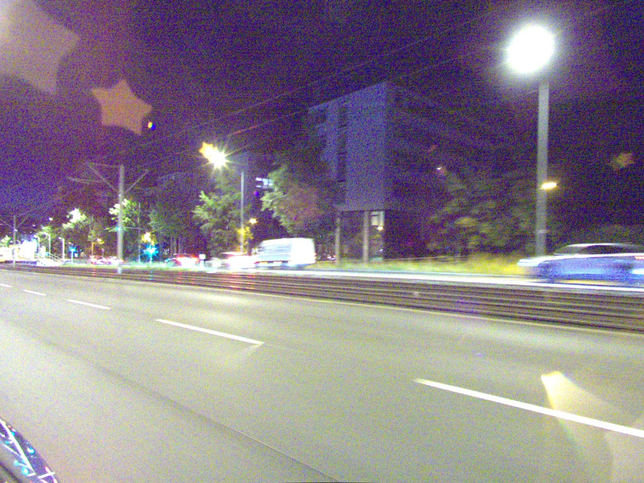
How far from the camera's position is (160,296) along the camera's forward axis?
40.6ft

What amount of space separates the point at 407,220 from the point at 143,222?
152 ft

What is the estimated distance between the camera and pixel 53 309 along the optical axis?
33.9ft

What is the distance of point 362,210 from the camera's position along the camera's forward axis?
4741 centimetres

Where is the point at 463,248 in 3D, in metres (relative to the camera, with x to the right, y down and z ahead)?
(12.20, 0.62, 34.37)

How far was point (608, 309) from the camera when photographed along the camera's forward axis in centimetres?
828

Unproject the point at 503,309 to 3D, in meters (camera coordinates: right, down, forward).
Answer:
(4.15, 1.50, 9.07)

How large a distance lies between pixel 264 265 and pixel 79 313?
2663 cm

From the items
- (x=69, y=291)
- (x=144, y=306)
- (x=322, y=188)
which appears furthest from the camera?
(x=322, y=188)

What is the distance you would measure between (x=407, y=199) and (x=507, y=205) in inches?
611

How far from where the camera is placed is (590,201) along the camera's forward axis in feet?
163

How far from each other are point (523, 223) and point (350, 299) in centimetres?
2327

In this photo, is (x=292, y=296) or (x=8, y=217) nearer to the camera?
(x=292, y=296)

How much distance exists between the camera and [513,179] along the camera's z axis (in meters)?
32.7

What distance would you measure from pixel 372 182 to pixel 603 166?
99.5ft

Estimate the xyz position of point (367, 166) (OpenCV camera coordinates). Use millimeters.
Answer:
(5337, -8544, 46919)

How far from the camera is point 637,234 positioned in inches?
1185

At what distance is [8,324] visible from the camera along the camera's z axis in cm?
843

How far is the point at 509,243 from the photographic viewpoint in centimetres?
3100

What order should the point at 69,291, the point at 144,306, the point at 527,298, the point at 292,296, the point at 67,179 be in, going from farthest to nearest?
the point at 67,179
the point at 69,291
the point at 292,296
the point at 144,306
the point at 527,298

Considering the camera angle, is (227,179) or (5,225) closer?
(227,179)

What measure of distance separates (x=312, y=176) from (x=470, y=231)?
14215 mm
